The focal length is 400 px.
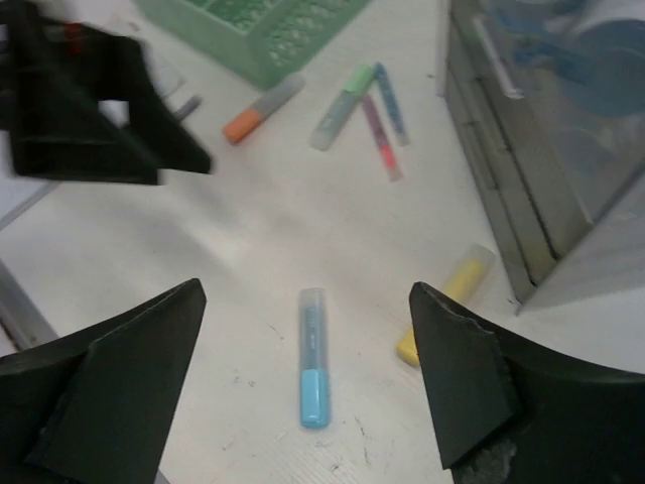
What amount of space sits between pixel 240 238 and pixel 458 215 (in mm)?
221

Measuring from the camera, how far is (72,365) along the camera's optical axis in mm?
74

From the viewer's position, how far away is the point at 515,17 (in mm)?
263

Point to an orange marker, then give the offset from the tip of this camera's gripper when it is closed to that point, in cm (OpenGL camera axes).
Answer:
(262,108), offset (-6.5, 18.3, -31.9)

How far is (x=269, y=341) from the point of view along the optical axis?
36.6cm

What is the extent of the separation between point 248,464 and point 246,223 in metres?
0.23

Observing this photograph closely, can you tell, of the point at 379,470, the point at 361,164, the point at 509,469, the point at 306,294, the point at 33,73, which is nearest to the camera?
the point at 509,469

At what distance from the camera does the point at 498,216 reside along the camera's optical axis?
33.4 cm

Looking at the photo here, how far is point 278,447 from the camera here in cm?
32.7

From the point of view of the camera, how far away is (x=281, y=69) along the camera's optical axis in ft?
1.57

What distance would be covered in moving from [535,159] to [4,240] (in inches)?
23.86

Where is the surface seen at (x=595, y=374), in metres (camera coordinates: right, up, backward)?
(0.046, -0.022, -0.066)

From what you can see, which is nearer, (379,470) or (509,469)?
(509,469)

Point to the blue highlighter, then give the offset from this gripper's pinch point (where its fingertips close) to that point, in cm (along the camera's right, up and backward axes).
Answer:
(313,358), offset (-0.1, -7.7, -18.7)

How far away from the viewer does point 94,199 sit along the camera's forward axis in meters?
0.49

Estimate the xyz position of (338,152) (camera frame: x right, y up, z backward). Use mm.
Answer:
(17, 104, -433)

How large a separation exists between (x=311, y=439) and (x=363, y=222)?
0.660 feet

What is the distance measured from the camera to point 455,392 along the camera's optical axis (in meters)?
0.10

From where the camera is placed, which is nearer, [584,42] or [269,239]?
[584,42]
